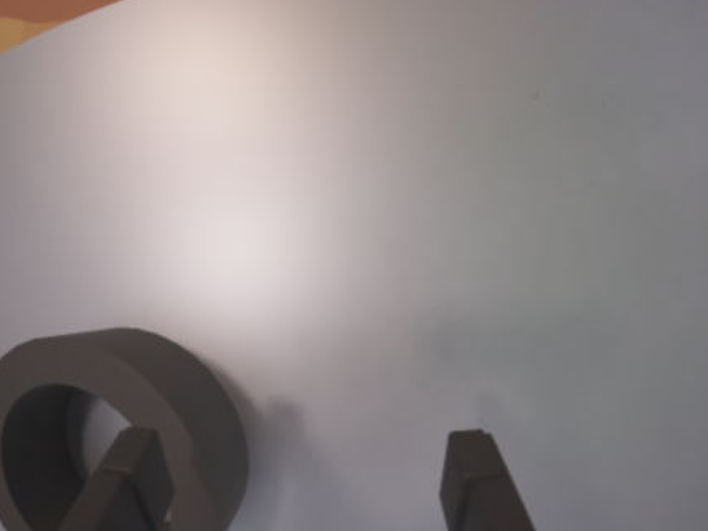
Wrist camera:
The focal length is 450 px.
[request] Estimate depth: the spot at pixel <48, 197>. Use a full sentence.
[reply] The spot at pixel <48, 197> has a depth from the camera of 0.176 m.
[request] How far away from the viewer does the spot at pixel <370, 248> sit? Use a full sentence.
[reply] Along the camera's viewing axis, the spot at pixel <370, 248> is 0.174 m out.
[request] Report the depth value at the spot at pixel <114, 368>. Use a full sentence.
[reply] The distance from the camera to the spot at pixel <114, 368> is 0.124 m.
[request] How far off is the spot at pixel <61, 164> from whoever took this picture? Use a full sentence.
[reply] The spot at pixel <61, 164> appears at a camera distance of 0.177 m.
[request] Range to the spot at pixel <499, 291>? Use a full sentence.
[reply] The scene depth at the spot at pixel <499, 291> is 0.173 m.
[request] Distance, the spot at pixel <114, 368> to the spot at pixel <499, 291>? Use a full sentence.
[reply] Between the spot at pixel <114, 368> and the spot at pixel <499, 291>, the distance is 0.144 m.
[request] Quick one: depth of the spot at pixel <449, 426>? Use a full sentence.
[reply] The spot at pixel <449, 426> is at a depth of 0.170 m.
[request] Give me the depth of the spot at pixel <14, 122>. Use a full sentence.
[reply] From the lens, the spot at pixel <14, 122> is about 0.179 m away.
